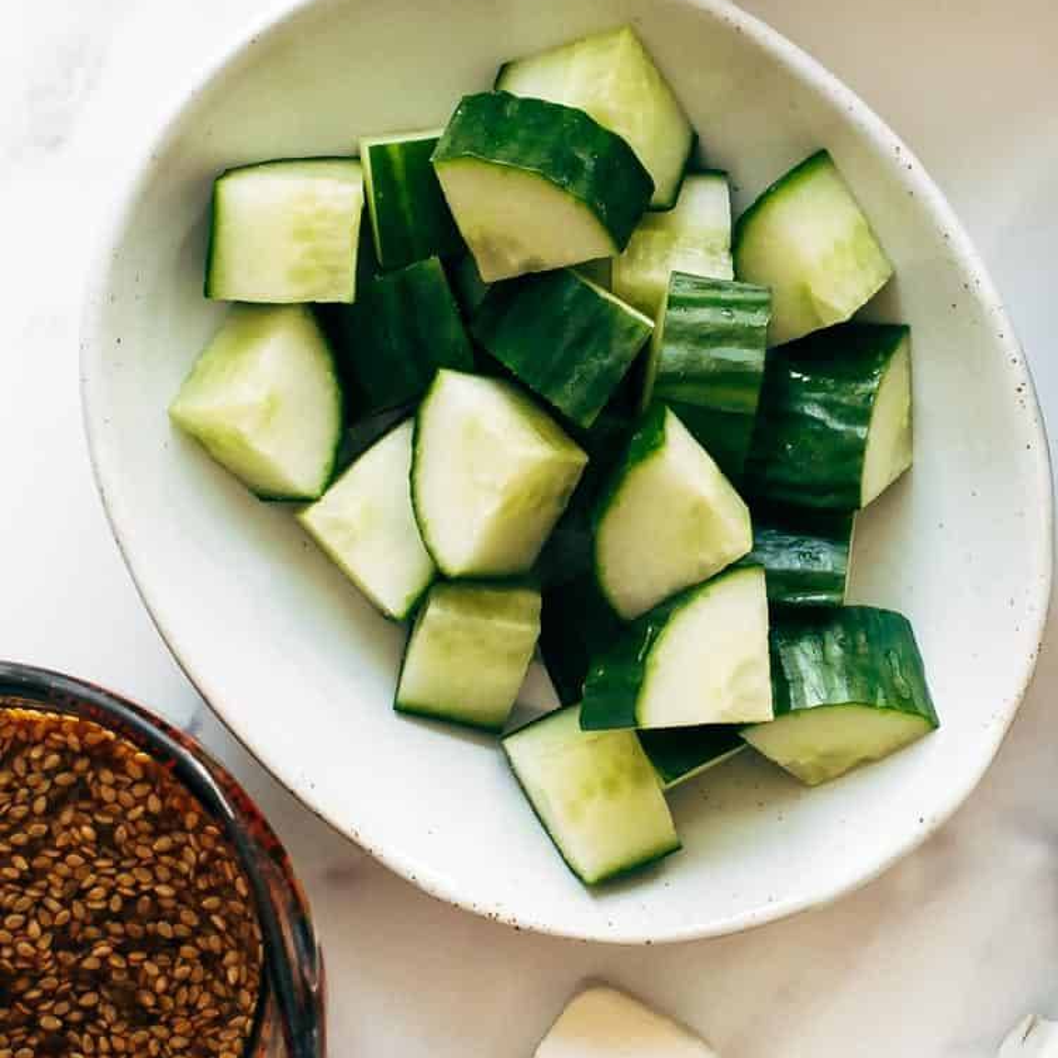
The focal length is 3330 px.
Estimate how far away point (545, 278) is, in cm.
56.4
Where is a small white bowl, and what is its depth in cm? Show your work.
Position in the image: (351, 657)
Edges: (221, 64), (906, 847)
Span in the image = √((906 - 221)² + (847 - 64)²) = 1040 px
True span ≈ 18.1 cm
Depth = focal length · true span / span in the image = 3330 · 18.1 / 1040 = 58.0 cm
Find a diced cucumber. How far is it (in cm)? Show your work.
Position in the image: (536, 185)
Edges: (434, 150), (640, 219)
Span in the image = √((640 - 434)² + (219 - 150)²) = 217 px
True span ≈ 3.6 cm
Depth = focal length · true span / span in the image = 3330 · 3.6 / 217 = 55.2 cm
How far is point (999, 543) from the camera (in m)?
0.592
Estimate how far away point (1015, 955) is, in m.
0.623
